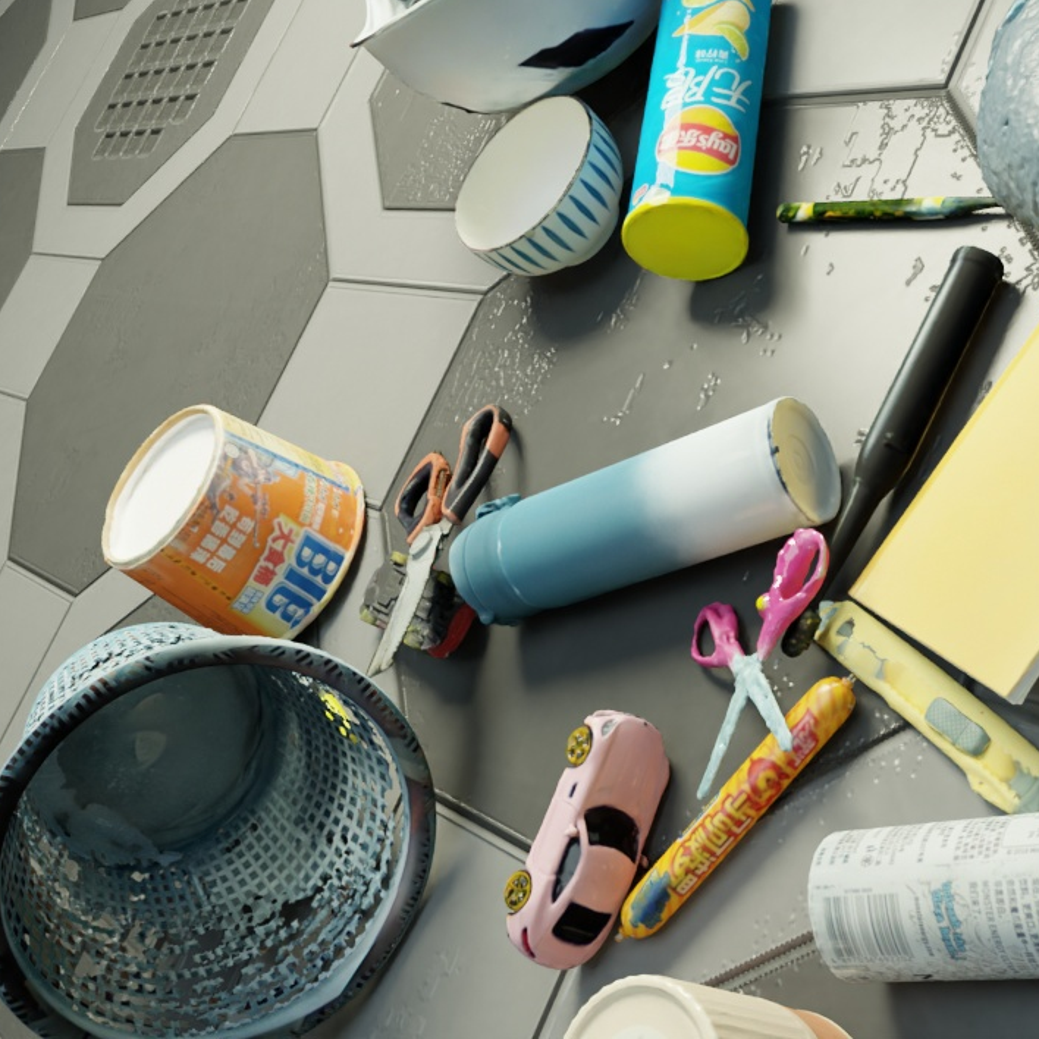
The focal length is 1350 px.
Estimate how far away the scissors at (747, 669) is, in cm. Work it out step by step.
Edge pixels: (812, 528), (701, 800)
Real size across the line of sight ≈ 13.5 cm
Size in pixels = sqrt((812 - 701)^2 + (800 - 528)^2) = 294 px
Depth = focal length * real size / size in pixels = 1350 * 13.5 / 294 = 62.0 cm
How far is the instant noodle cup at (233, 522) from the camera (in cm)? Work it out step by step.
Edge pixels: (120, 474), (347, 573)
Real size across the line of sight ≈ 16.5 cm
Size in pixels = sqrt((347 - 120)^2 + (573 - 474)^2) = 248 px
Depth = focal length * real size / size in pixels = 1350 * 16.5 / 248 = 89.8 cm
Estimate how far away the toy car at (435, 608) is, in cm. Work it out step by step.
Edge pixels: (374, 575), (470, 632)
Real size across the line of sight ≈ 6.7 cm
Size in pixels = sqrt((470 - 374)^2 + (632 - 575)^2) = 112 px
Depth = focal length * real size / size in pixels = 1350 * 6.7 / 112 = 80.8 cm
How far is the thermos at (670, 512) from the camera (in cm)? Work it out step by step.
Edge pixels: (451, 578), (832, 450)
Real size across the line of sight ≈ 20.8 cm
Size in pixels = sqrt((832 - 451)^2 + (578 - 450)^2) = 402 px
Depth = focal length * real size / size in pixels = 1350 * 20.8 / 402 = 69.9 cm
